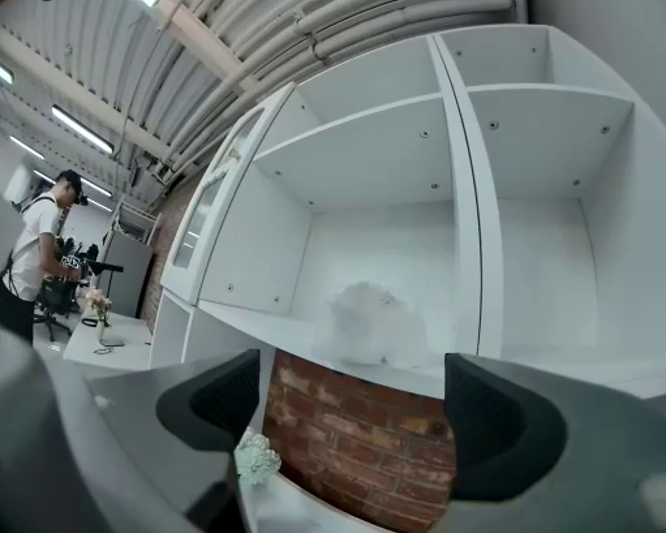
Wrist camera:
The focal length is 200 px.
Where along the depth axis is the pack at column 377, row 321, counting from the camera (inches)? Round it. 5
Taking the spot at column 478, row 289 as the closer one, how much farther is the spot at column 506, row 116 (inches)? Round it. 2
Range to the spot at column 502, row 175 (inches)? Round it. 10
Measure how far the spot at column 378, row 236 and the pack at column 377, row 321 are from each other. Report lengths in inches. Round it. 13
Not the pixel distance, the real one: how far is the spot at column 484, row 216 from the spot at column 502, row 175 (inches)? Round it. 10
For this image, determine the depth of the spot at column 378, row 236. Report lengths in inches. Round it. 18
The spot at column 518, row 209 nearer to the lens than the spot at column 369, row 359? no
